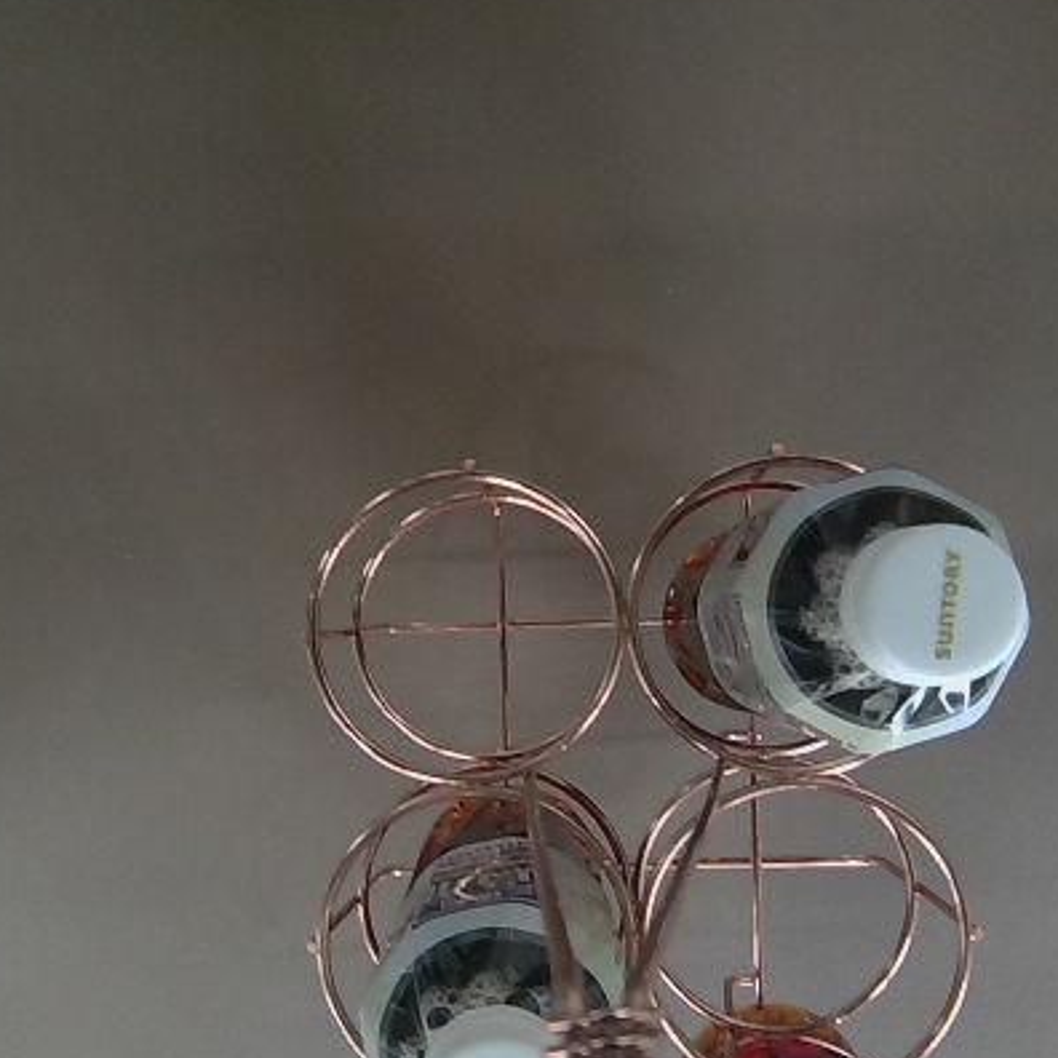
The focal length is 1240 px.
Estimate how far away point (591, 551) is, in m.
0.485
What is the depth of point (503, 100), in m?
0.460
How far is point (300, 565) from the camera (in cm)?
48.8
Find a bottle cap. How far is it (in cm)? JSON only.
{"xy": [931, 602], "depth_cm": 24.6}
